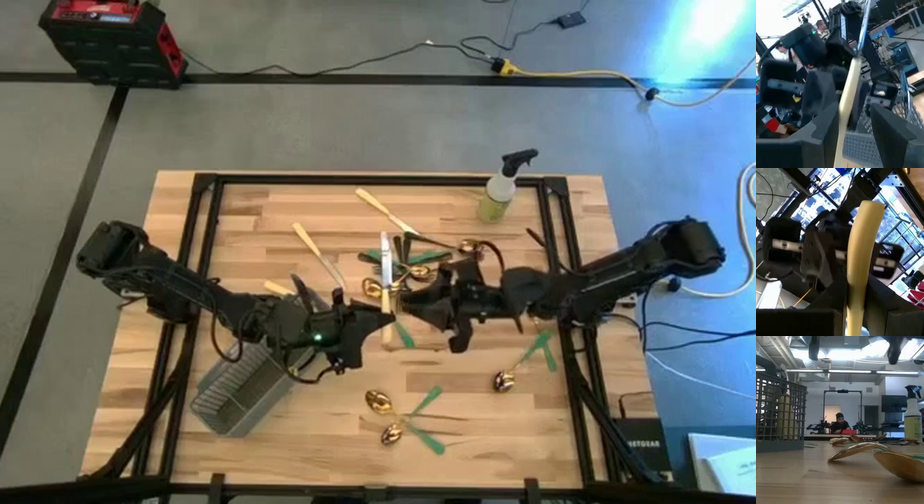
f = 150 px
Relative to the camera, the spot at pixel column 913, row 22 is deeper than the spot at pixel column 812, row 139 by 447.7 centimetres.
The spot at pixel column 780, row 124 lies at roughly 202.2 centimetres from the camera.
For the spot at pixel column 878, row 146 versus the spot at pixel column 923, row 86, the deeper object is the spot at pixel column 923, row 86.
Seen from the camera, the spot at pixel column 791, row 96 lies at a depth of 19.3 centimetres.
Looking through the camera, the spot at pixel column 762, row 45 is about 56.7 centimetres away.
